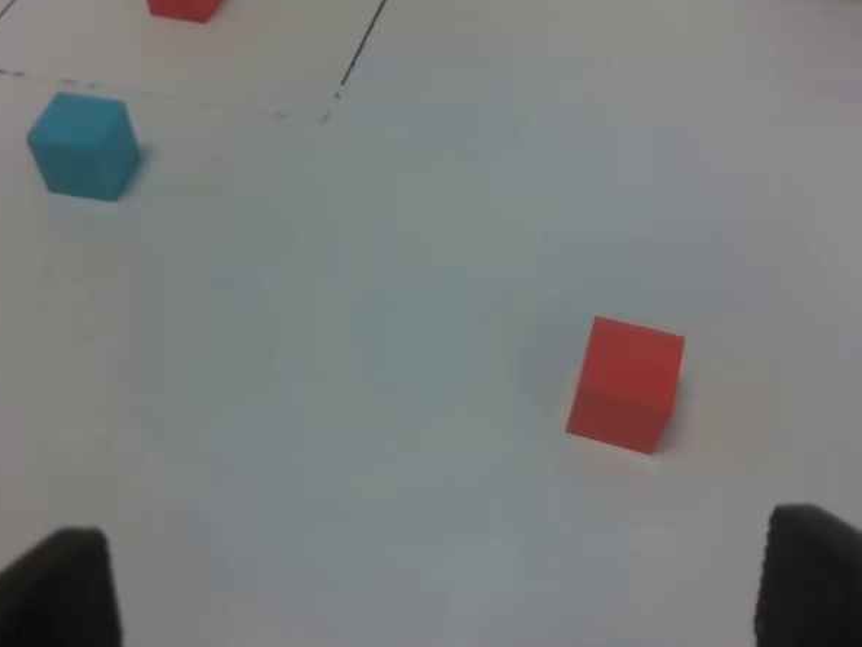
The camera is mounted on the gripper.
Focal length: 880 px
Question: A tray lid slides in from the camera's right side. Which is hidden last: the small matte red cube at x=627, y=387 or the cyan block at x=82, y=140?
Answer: the cyan block

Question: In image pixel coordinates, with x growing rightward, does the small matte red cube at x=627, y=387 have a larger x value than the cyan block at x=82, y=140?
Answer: yes

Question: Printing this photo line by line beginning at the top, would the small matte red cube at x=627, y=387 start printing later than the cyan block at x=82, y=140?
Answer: yes

